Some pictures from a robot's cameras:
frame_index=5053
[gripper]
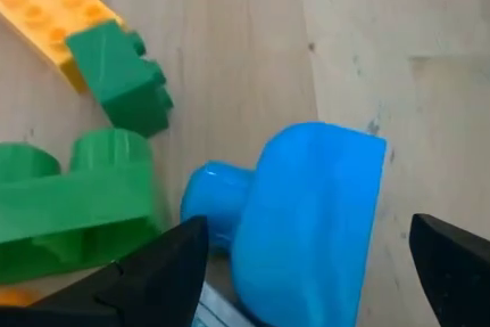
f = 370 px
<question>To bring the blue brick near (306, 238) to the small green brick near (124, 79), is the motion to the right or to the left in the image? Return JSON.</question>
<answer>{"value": "left"}</answer>
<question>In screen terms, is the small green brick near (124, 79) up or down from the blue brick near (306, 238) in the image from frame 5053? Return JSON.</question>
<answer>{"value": "up"}</answer>
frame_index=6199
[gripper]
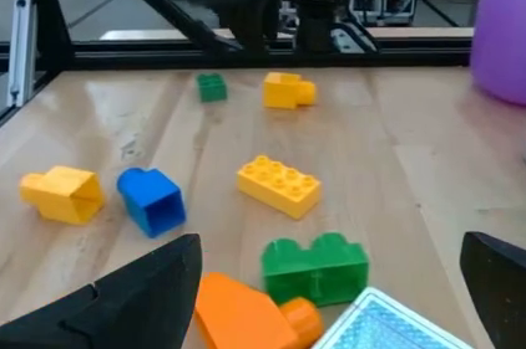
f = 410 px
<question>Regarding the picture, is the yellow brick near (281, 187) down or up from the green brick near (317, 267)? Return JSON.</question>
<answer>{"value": "up"}</answer>
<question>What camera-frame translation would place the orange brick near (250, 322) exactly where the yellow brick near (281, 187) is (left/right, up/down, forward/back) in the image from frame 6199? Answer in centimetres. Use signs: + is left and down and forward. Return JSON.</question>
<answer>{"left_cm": -1.3, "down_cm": -6.8, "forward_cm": 10.8}</answer>
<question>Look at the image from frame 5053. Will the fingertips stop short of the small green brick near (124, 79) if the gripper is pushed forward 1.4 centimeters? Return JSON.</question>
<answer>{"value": true}</answer>
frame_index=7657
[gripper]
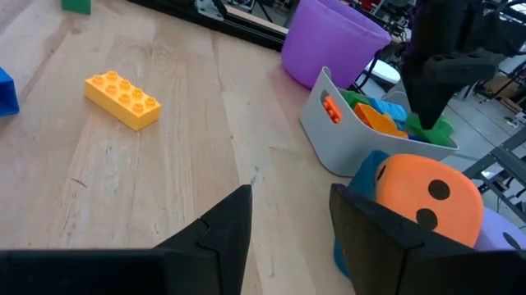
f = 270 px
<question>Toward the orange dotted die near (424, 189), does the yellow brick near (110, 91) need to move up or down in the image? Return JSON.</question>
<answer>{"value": "down"}</answer>
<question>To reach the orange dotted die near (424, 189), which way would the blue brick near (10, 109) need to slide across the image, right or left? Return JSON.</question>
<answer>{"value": "right"}</answer>
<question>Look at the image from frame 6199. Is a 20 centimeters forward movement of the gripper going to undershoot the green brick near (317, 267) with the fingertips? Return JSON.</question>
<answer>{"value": false}</answer>
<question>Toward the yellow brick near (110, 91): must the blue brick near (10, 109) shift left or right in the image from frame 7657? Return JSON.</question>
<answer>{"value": "right"}</answer>
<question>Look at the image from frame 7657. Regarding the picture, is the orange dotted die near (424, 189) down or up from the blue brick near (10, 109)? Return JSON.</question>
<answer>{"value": "down"}</answer>
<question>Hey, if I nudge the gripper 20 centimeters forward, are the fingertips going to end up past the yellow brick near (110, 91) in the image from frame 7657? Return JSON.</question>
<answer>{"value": true}</answer>
